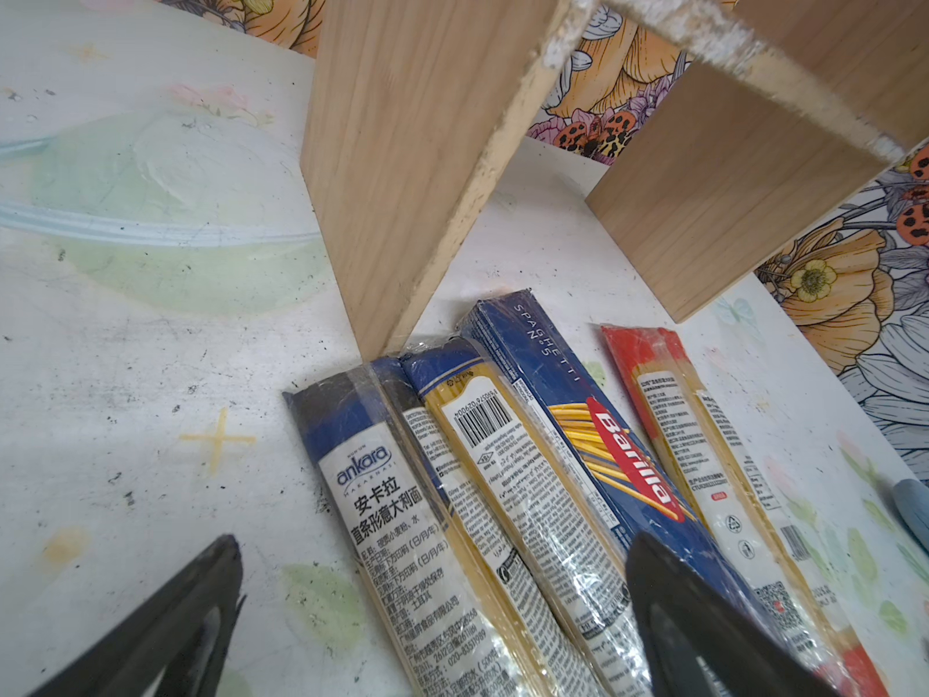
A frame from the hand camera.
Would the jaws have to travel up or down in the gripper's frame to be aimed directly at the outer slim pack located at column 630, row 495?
It's down in the gripper's frame.
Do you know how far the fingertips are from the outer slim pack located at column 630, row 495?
About 185 millimetres straight-line.
